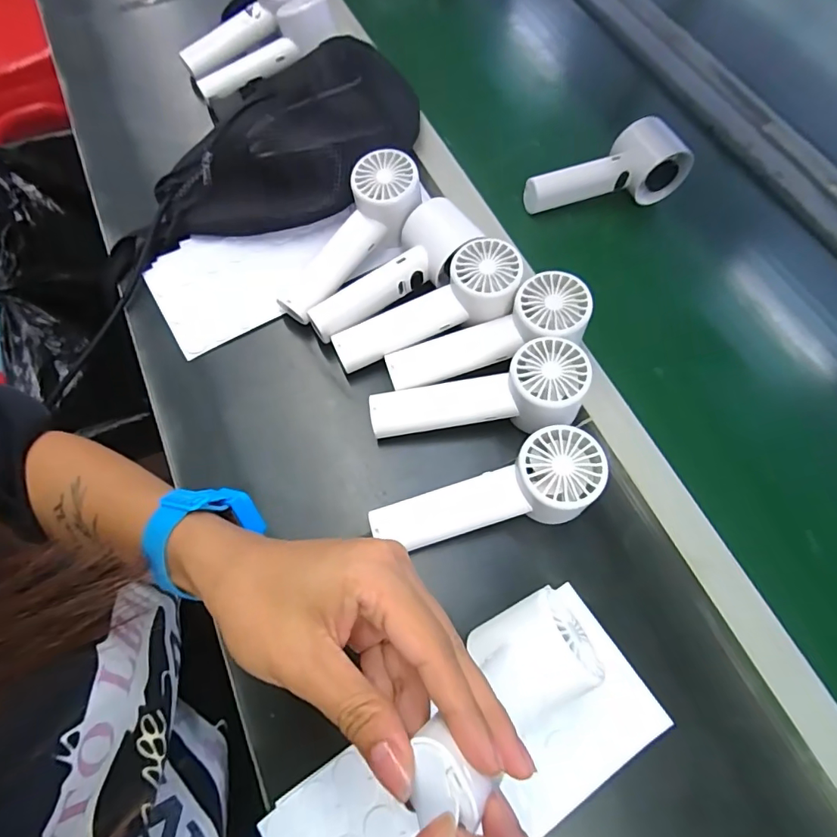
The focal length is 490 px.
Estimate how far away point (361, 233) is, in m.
0.379
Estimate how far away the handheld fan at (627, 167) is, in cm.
45.7
